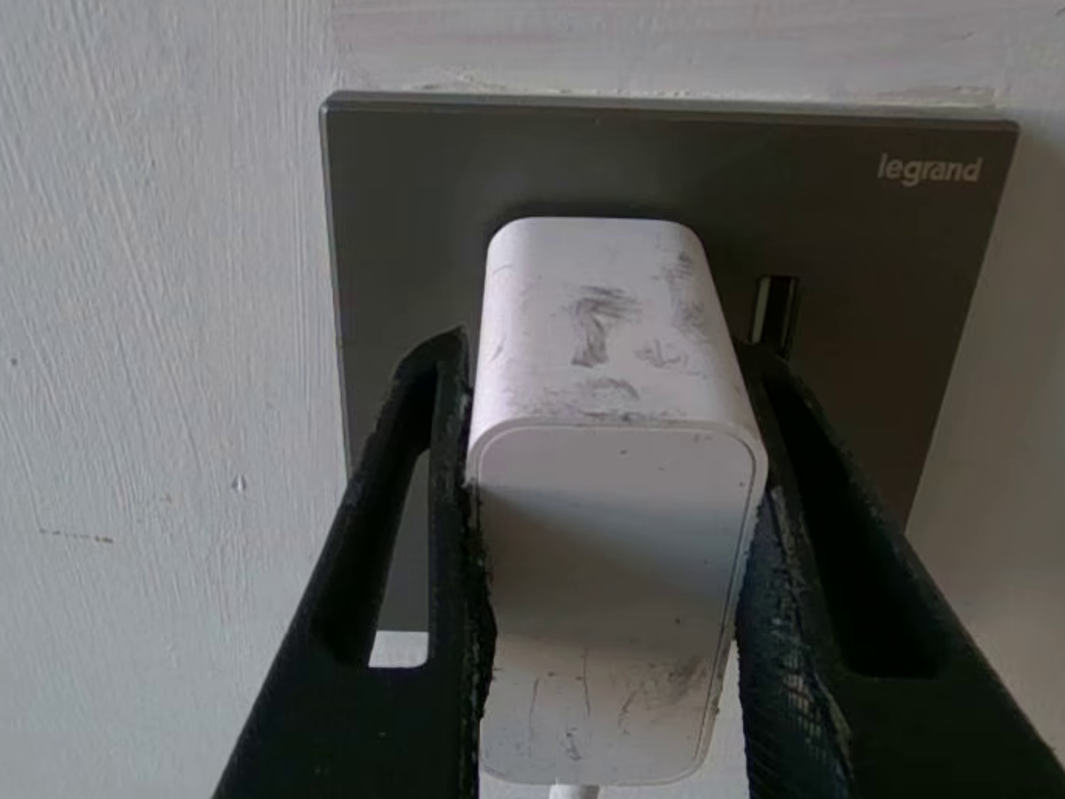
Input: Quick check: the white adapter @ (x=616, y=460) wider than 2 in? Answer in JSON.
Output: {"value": false}
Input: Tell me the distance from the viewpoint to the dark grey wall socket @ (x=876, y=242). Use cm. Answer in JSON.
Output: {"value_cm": 13.4}
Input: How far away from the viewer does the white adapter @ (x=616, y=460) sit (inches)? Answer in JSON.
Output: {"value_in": 3.9}
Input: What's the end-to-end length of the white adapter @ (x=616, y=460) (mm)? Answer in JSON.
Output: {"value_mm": 71}
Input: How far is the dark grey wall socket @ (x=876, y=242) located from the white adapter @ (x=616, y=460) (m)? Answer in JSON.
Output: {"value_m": 0.058}
